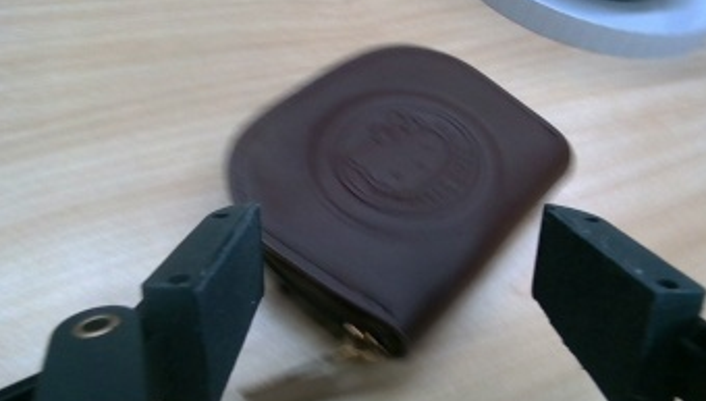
closer one (the brown leather pouch seen at [399, 181], the spot at pixel [580, 121]): brown leather pouch seen at [399, 181]
closer one (the spot at pixel [295, 248], the spot at pixel [665, 121]): spot at pixel [295, 248]
the spot at pixel [536, 185] depth (mm): 147
the spot at pixel [312, 233] depth from viewpoint (mm): 127
depth reading for the spot at pixel [447, 177] (mm): 141
the spot at pixel [133, 277] z-depth (mm): 139
